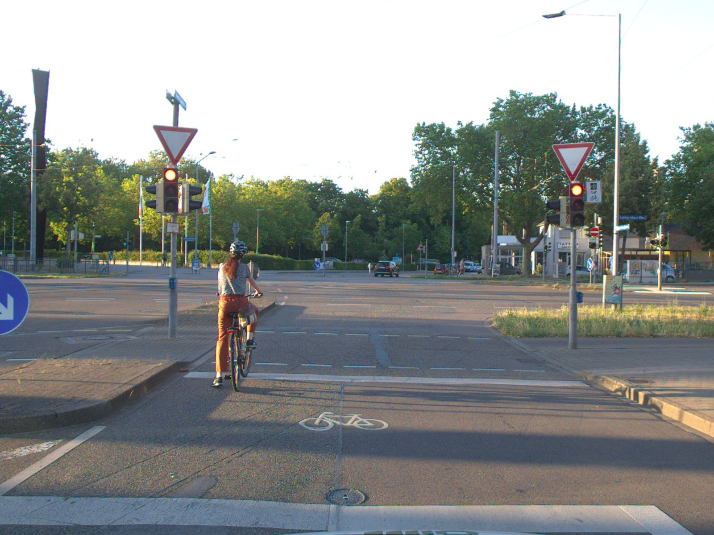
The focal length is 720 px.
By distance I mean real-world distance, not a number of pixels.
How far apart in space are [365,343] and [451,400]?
573 centimetres

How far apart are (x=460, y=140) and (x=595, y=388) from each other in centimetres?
6039

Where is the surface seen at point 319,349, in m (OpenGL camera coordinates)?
(-0.68, -1.43, -13.23)

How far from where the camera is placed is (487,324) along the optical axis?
63.3 feet

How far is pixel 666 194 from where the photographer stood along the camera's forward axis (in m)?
57.4

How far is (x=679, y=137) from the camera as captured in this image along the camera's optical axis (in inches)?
2839

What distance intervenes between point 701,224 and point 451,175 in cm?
2240

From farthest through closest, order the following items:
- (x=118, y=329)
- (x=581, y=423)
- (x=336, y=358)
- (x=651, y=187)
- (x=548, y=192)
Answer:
1. (x=548, y=192)
2. (x=651, y=187)
3. (x=118, y=329)
4. (x=336, y=358)
5. (x=581, y=423)

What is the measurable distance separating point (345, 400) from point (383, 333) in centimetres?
790

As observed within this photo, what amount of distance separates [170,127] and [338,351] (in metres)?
5.25

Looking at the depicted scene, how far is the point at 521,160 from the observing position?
63.3m

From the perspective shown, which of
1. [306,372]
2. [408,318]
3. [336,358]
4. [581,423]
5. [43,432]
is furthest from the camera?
[408,318]

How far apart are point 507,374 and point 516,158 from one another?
195ft

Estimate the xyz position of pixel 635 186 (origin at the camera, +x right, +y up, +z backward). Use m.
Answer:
(23.66, 6.61, -60.37)

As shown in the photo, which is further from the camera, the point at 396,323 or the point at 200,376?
the point at 396,323

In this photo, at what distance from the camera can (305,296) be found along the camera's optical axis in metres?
28.4

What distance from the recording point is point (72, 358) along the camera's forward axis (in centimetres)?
1107

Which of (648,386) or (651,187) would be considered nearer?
(648,386)

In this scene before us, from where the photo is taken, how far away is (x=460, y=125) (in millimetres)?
67765

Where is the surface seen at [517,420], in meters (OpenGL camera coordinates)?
(1.65, -1.50, -7.37)

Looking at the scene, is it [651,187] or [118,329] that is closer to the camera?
[118,329]

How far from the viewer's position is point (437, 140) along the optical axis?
66981 millimetres

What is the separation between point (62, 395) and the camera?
7.58 m
